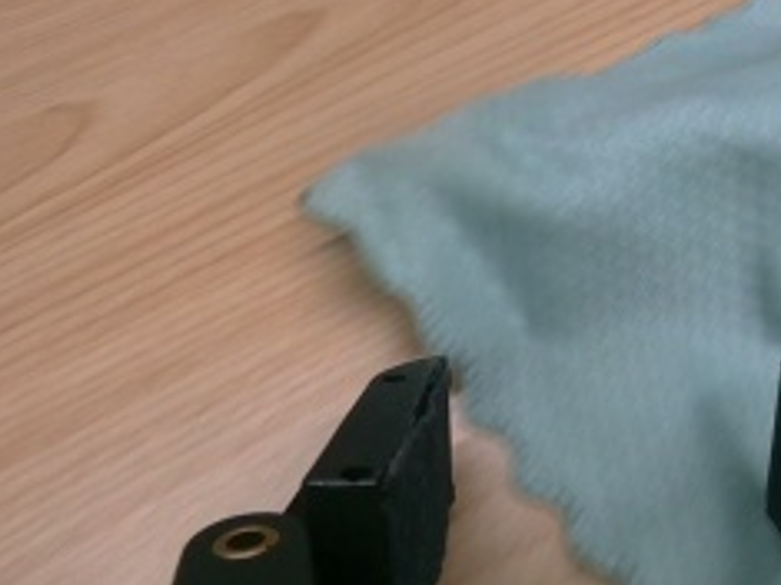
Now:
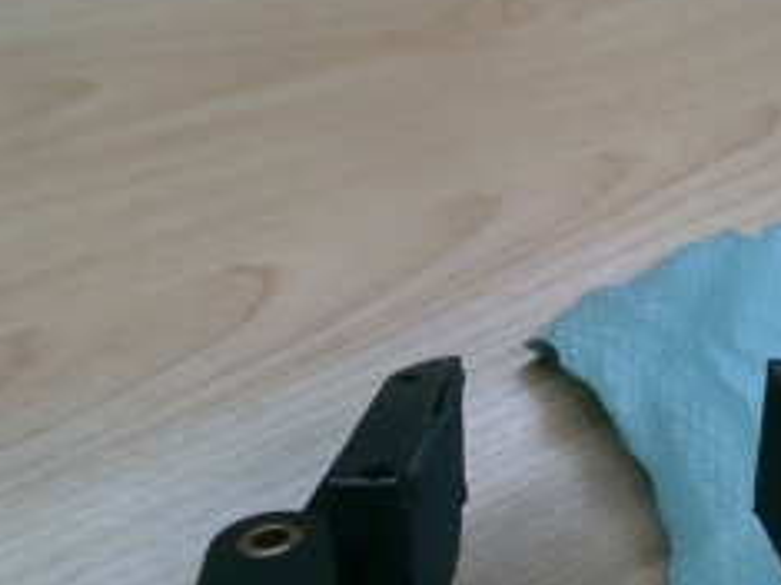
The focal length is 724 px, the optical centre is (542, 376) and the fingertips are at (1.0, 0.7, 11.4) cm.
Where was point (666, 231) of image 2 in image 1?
[497, 21]
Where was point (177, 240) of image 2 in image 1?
[0, 91]
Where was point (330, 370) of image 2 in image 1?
[139, 188]
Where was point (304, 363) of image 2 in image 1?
[114, 185]
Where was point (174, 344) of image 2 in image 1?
out of view
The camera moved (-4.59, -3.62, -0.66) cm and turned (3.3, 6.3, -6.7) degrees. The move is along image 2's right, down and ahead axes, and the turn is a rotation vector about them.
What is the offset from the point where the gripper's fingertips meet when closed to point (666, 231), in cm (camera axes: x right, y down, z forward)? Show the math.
Same point in image 1: (497, 21)
Lens distortion: small
Corrected for the turn = (497, 21) rotated by (-3.3, -6.3, 6.7) degrees = (458, 61)
Disparity in x = 458 − 666 = -208 px
Pixels from centre = 458 − 542 = -84 px
Depth = (focal length × move right − pixels from centre × move ahead) / disparity = (724 × (-4.59) − (-84) × (-0.66)) / (-208) = (-3323.16 − 55.44) / (-208) = -3378.6 / (-208) = 16.2 cm
Right of the camera = (x − centre x) × depth / focal length = (666 − 542) × 16.2 / 724 = 2.8 cm
Down from the camera = (y − centre y) × depth / focal length = (231 − 376) × 16.2 / 724 = -3.2 cm
From the fingertips = (right, down, depth) − fingertips = (2.8, -3.2, 16.2) − (1.0, 0.7, 11.4) = (1.8, -3.9, 4.8) cm
Would the fingertips close on that exact spot? no
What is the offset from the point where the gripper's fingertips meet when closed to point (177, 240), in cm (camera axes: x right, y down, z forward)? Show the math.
Same point in image 1: (0, 91)
Lens distortion: small
Corrected for the turn = (0, 91) rotated by (-3.3, -6.3, 6.7) degrees = (-81, 45)
Disparity in x = -81 − 177 = -258 px
Pixels from centre = -81 − 542 = -623 px
Depth = (focal length × move right − pixels from centre × move ahead) / disparity = (724 × (-4.59) − (-623) × (-0.66)) / (-258) = (-3323.16 − 411.18) / (-258) = -3734.34 / (-258) = 14.5 cm
Right of the camera = (x − centre x) × depth / focal length = (177 − 542) × 14.5 / 724 = -7.3 cm
Down from the camera = (y − centre y) × depth / focal length = (240 − 376) × 14.5 / 724 = -2.7 cm
From the fingertips = (right, down, depth) − fingertips = (-7.3, -2.7, 14.5) − (1.0, 0.7, 11.4) = (-8.3, -3.4, 3.1) cm
Would the fingertips close on that exact spot? no
